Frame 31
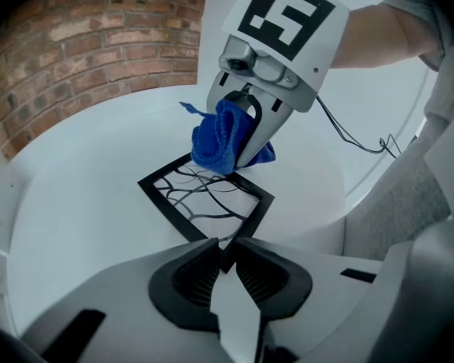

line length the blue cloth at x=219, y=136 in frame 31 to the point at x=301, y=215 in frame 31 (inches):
6
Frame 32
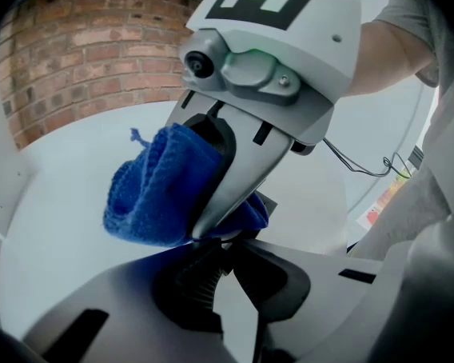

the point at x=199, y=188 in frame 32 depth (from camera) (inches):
4
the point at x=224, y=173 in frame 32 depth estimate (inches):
4
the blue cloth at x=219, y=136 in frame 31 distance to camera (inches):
4
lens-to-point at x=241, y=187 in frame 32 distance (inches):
3
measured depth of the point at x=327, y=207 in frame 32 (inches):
7
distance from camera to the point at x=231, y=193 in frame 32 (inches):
4
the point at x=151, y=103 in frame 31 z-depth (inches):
13
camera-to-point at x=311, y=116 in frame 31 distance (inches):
17
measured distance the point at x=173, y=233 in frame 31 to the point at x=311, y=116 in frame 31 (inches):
25
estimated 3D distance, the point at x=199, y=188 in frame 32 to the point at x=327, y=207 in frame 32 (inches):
9
